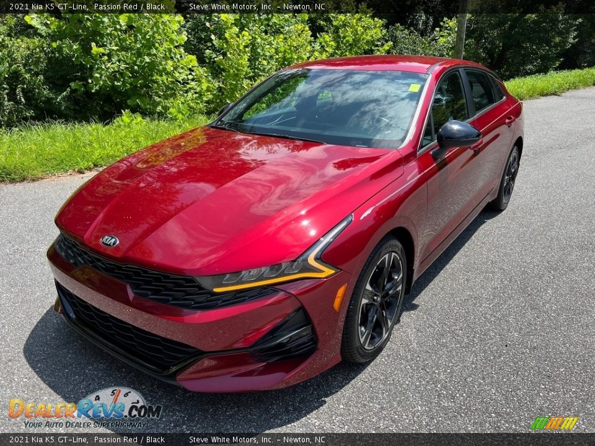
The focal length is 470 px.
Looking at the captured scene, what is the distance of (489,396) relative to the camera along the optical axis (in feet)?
8.06

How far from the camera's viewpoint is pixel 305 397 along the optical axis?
241 cm

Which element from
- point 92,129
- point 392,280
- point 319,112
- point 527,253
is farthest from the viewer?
point 92,129

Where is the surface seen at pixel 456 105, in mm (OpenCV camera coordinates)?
(1235, -912, 3629)

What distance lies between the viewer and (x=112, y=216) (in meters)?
2.38

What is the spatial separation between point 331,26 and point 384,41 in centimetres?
821

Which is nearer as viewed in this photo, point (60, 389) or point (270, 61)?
point (60, 389)

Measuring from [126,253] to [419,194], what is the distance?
1702 millimetres

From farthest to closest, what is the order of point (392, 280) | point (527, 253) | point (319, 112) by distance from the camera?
point (527, 253), point (319, 112), point (392, 280)

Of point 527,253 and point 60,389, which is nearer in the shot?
point 60,389

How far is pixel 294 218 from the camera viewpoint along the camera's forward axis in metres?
2.22

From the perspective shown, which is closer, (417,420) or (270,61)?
(417,420)

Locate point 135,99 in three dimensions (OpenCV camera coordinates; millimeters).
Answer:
(-2758, -2104, 7949)

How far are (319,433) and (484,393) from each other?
3.06 feet

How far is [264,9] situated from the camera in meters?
9.47

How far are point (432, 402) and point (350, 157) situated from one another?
1425 mm

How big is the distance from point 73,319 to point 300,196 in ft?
4.69

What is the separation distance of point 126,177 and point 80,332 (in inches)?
35.9

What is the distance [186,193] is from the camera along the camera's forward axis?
2.47 meters

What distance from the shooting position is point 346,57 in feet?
13.4

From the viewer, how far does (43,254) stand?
3.77m

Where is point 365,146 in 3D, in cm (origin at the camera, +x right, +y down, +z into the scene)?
(43, -48, 292)

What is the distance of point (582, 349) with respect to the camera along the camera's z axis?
113 inches
